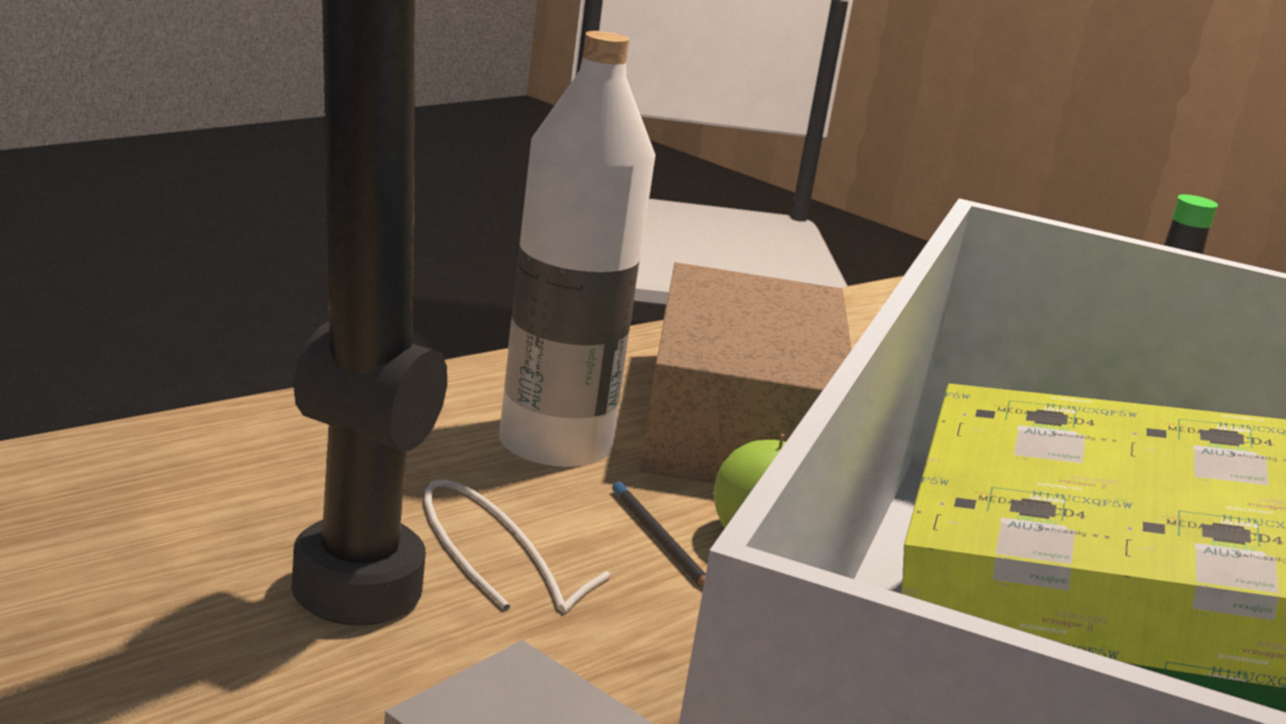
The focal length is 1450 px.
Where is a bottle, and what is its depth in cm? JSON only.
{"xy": [578, 265], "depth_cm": 101.2}
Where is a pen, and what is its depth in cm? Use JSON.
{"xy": [659, 533], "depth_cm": 98.8}
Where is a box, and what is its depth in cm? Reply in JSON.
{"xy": [738, 365], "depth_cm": 106.7}
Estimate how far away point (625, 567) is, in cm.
95.6
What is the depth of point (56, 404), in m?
2.42
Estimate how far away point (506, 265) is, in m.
3.35
